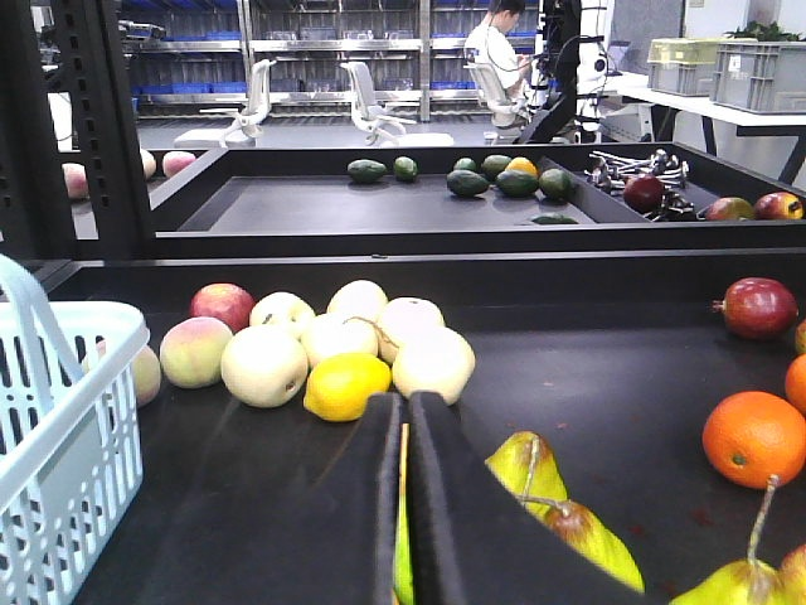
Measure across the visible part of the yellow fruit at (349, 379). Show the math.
True span ≈ 8.1 cm
Edge pixels: (315, 414), (374, 355)
Span in the image = √((374 - 315)² + (414 - 355)²) = 83 px
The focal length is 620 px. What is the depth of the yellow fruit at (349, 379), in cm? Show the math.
Distance = focal length × true span / span in the image = 620 × 8.1 / 83 = 60.5 cm
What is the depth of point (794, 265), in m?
0.854
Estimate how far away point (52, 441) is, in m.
0.357
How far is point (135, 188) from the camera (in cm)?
88.0
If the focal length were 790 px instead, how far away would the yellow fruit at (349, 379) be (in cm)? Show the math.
Distance = focal length × true span / span in the image = 790 × 8.1 / 83 = 77.1 cm
